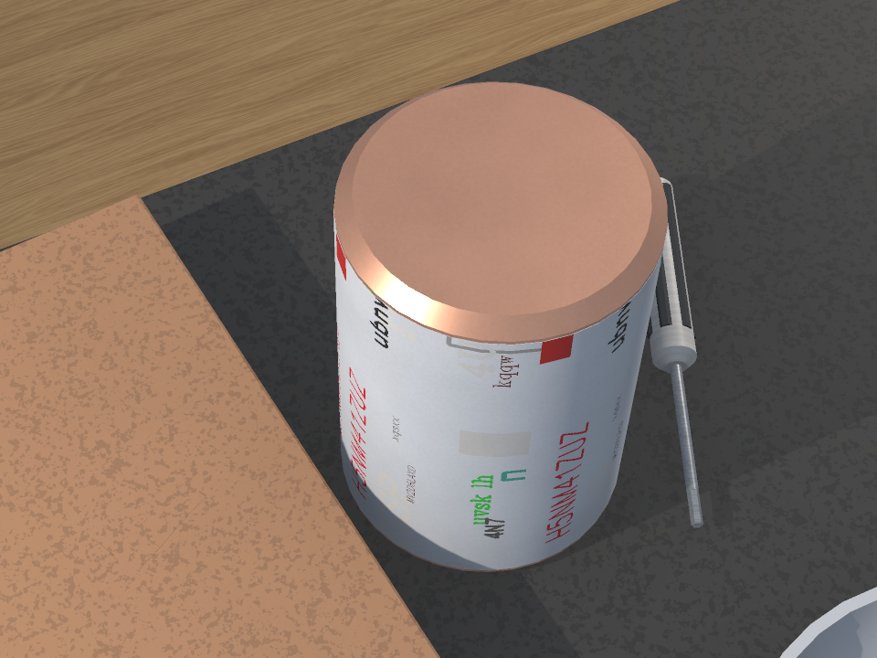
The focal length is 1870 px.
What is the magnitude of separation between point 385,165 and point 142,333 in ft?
0.334

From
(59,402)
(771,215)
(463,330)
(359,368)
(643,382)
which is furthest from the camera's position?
(771,215)

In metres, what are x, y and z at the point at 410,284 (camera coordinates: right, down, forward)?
(-0.006, -0.009, 0.397)

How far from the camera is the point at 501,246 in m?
0.403

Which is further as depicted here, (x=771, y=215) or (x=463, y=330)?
(x=771, y=215)

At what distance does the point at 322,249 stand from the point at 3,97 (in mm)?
1307

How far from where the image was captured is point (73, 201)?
5.594 feet

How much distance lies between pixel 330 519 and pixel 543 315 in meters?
0.092

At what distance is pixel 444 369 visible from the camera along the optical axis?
0.406 meters

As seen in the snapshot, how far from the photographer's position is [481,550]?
46.8 centimetres

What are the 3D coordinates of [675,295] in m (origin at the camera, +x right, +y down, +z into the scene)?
(0.066, -0.009, 0.519)

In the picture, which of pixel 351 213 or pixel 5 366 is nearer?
pixel 351 213

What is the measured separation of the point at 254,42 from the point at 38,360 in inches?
54.30

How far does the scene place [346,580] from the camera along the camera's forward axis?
0.445 m

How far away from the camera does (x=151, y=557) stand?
17.61 inches

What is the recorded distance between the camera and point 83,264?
1.632ft

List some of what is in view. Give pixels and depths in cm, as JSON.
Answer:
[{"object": "screwdriver", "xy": [676, 339], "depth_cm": 51.0}]

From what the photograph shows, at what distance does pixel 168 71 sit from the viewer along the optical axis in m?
1.801
